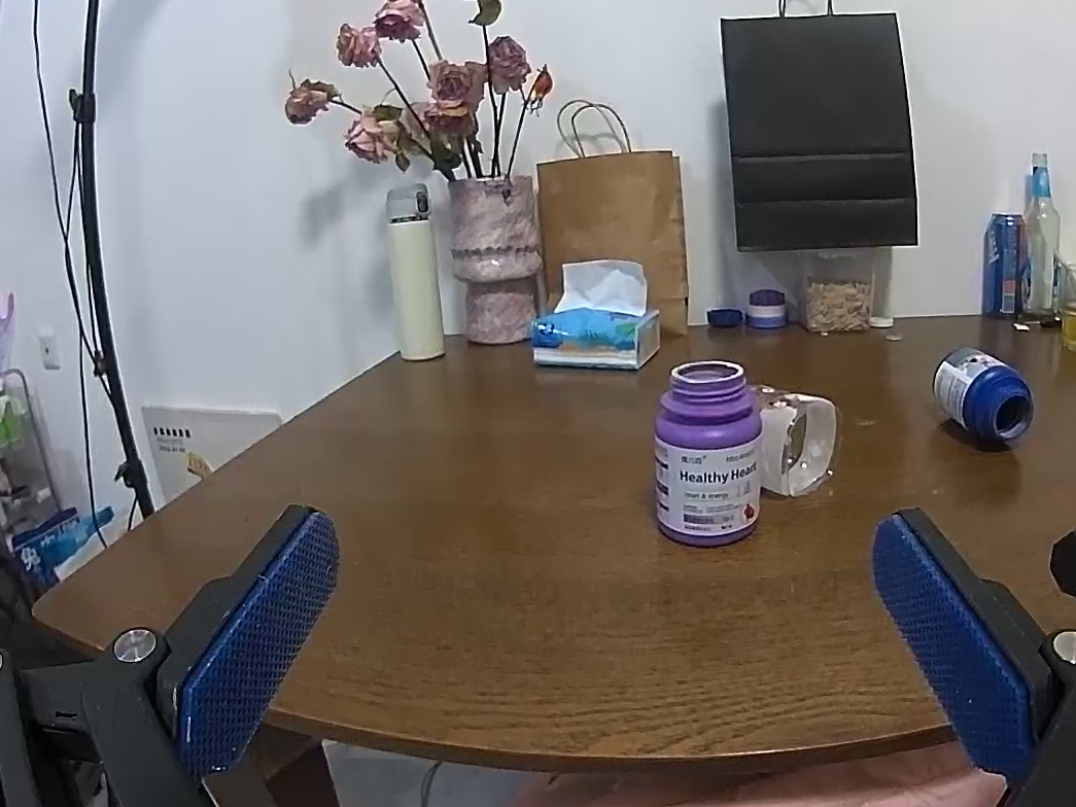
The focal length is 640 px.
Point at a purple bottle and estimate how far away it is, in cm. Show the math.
Location: (707, 431)
Edge pixels: (655, 453), (758, 453)
Size in the image = 758 - 655 = 103 px
Real size ≈ 5.8 cm
Depth = focal length * real size / size in the image = 640 * 5.8 / 103 = 36.0 cm
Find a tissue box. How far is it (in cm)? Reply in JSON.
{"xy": [582, 338], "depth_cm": 74.0}
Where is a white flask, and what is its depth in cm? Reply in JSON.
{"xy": [415, 282], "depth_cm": 82.2}
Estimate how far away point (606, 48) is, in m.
0.898
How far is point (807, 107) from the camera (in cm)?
77.4
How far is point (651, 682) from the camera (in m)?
0.244
